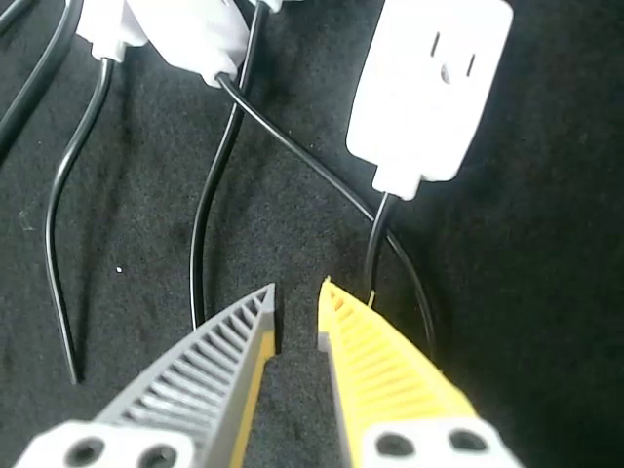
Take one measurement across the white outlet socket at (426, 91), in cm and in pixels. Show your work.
Actual span ≈ 3.4 cm
Opposite edges: (363, 71), (482, 109)
Span in the image = √((482 - 363)² + (109 - 71)²) = 125 px
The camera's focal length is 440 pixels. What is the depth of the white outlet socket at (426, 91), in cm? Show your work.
Depth = focal length · actual span / span in the image = 440 · 3.4 / 125 = 12.0 cm
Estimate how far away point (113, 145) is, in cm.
17.5
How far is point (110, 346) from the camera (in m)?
0.18
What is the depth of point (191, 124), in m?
0.16
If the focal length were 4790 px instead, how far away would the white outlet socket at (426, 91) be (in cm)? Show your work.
Depth = focal length · actual span / span in the image = 4790 · 3.4 / 125 = 130.3 cm
